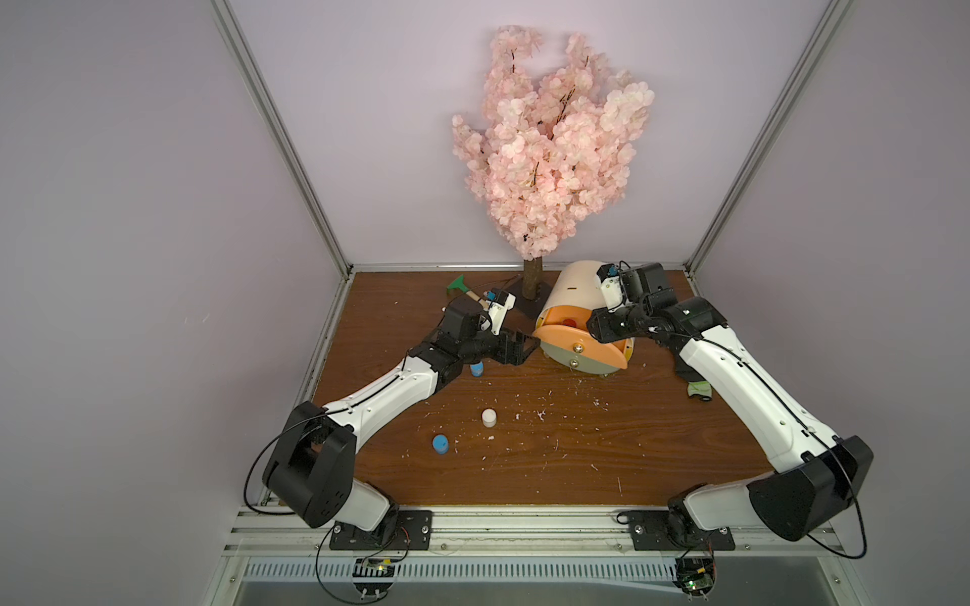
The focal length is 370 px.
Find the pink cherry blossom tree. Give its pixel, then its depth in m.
(548, 153), 0.641 m
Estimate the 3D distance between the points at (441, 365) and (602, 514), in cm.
50.1
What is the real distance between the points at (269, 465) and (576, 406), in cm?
67.8
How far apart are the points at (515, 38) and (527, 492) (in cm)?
93.8
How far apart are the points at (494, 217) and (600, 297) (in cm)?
25.9
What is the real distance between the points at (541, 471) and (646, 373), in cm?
38.6
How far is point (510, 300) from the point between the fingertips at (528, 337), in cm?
11.4
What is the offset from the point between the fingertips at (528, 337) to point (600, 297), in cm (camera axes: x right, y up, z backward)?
13.2, 8.9, 10.5
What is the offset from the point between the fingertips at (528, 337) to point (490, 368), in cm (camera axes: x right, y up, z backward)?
-8.6, -10.1, -16.5
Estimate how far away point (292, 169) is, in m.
0.956
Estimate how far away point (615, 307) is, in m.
0.672
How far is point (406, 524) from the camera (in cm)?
75.4
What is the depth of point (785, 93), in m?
0.826
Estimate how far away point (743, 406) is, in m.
0.461
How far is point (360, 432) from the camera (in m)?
0.463
